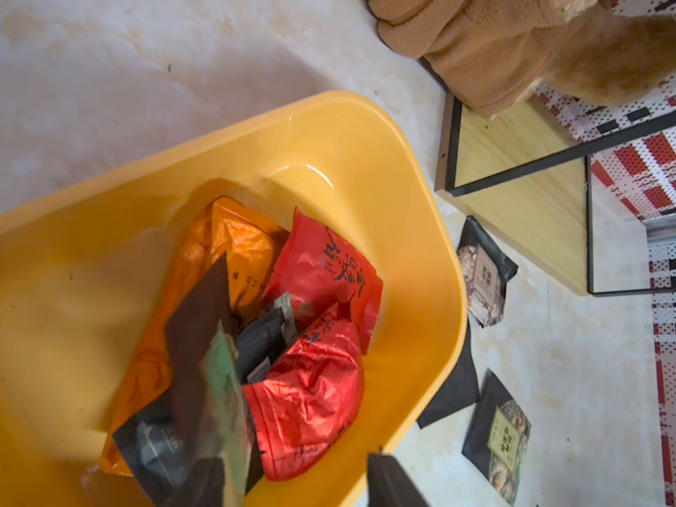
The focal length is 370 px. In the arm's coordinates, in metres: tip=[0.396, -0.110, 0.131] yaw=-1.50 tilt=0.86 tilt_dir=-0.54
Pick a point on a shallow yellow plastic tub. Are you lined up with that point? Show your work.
Shallow yellow plastic tub: at (22, 318)
Spot straight below the gripper: (168, 410)
Offset right in the picture ≈ -0.067 m
Offset up in the picture ≈ 0.043 m
Picture right, in the arm's axes = (cos(yaw), sin(yaw)) = (cos(-1.50), sin(-1.50)) = (0.071, -0.997)
Picture up, in the arm's axes = (-sin(yaw), cos(yaw)) = (0.997, 0.071)
Move = offset right × picture right + offset up × picture up = -0.067 × (0.071, -0.997) + 0.043 × (0.997, 0.071) = (0.038, 0.070) m
New position = tip + move = (0.396, -0.110) + (0.038, 0.070) = (0.434, -0.040) m
Distance to move = √(0.038² + 0.070²) = 0.080 m
Lined up (within 0.02 m)? 0.080 ≥ 0.02, so no
